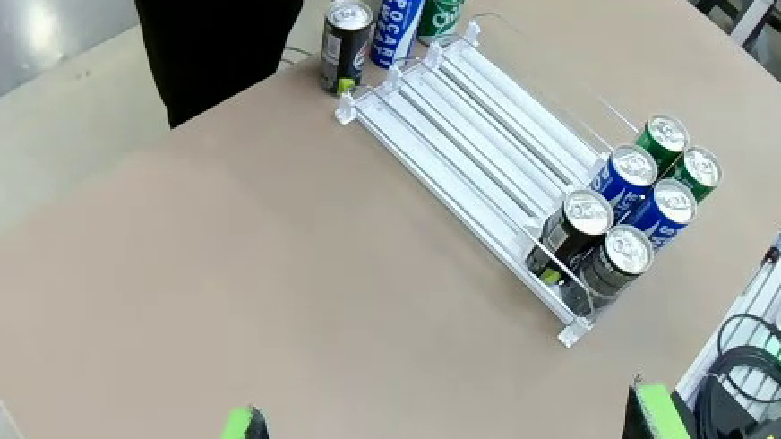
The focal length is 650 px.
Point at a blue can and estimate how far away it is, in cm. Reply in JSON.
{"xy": [629, 171], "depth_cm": 62.2}
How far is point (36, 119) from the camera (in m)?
1.69
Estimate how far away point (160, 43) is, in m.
1.07
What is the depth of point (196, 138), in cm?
70.7
